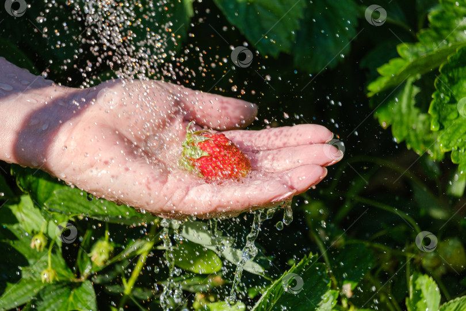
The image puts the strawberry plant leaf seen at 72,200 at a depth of 15 in.
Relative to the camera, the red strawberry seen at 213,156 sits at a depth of 14 in.
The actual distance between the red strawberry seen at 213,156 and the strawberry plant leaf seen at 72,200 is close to 3 in.
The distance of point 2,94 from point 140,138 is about 3 in.
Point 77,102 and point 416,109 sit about 8 in from each other.
